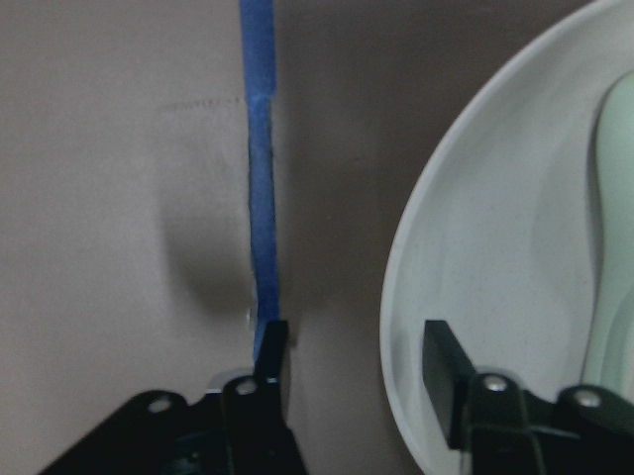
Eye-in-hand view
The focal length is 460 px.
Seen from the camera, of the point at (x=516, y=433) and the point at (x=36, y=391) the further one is the point at (x=36, y=391).
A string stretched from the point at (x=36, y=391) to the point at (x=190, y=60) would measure 13.1 centimetres.
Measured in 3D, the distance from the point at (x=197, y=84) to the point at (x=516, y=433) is 13.0 centimetres.
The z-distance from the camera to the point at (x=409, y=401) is 15.9 centimetres.
